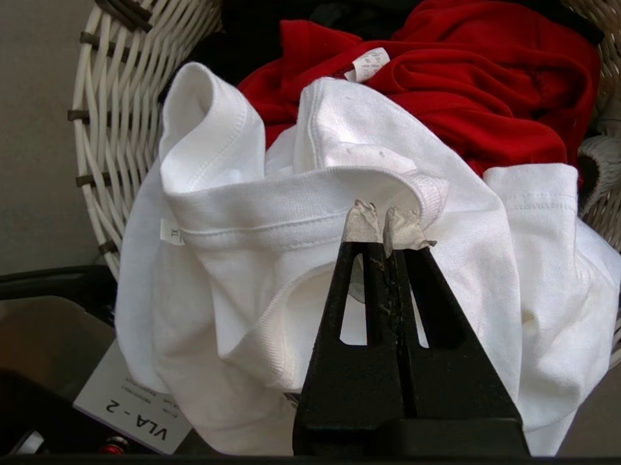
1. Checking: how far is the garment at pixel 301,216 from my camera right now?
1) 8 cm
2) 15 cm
2)
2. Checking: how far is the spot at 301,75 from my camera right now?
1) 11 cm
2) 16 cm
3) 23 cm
3)
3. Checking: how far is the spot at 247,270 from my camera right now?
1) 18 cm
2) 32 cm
1)
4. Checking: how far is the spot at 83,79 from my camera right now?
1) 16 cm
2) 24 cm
2)
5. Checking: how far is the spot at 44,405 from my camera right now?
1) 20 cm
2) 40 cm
2)
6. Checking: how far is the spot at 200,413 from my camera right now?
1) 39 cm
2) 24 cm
2)
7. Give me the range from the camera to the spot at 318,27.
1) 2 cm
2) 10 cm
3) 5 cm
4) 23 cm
4)
